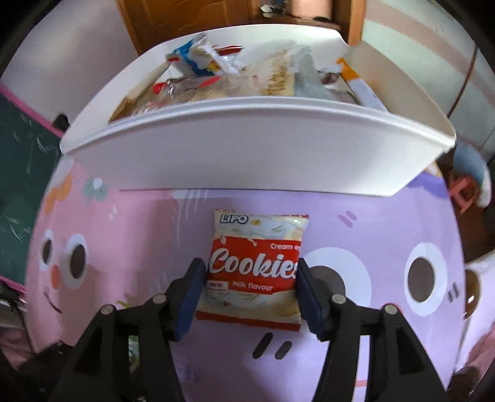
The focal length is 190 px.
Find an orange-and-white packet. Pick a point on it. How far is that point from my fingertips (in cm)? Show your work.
Where the fingertips would meet: at (249, 265), depth ≈ 12.9 cm
Orange-and-white packet: at (250, 288), depth ≈ 10.7 cm
Forward = object depth − fingertip depth = 10.7 − 12.9 = -2.2 cm
Right of the fingertips ≈ 0.0 cm
Down from the fingertips ≈ 0.9 cm
Straight-line distance = √(forward² + right² + down²) = √((-2.2)² + 0.0² + 0.9²) = 2.4 cm
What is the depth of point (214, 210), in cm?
15.0
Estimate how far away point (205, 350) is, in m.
0.11
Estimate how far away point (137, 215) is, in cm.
15.7
